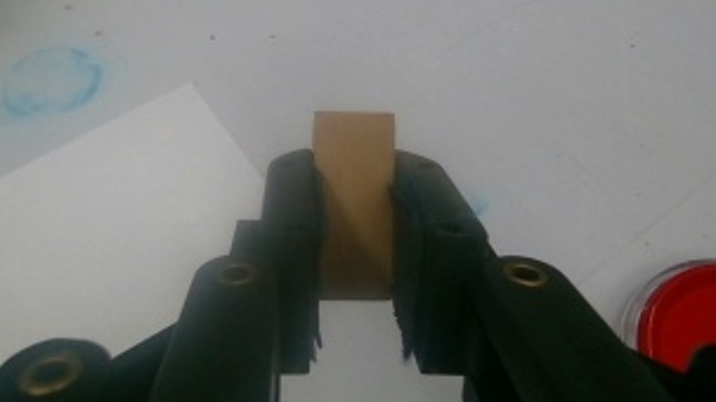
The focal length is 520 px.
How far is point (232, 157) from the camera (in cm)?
22.7
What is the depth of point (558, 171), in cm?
22.0
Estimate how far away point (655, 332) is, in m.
0.171
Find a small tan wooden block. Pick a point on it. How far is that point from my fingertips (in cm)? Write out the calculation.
Where the fingertips would meet: at (349, 209), depth ≈ 11.2 cm
Small tan wooden block: at (353, 199), depth ≈ 10.0 cm
Forward = object depth − fingertip depth = 10.0 − 11.2 = -1.2 cm
Right of the fingertips ≈ 0.0 cm
Down from the fingertips ≈ -0.3 cm
Straight-line distance = √(forward² + right² + down²) = √((-1.2)² + 0.0² + (-0.3)²) = 1.2 cm
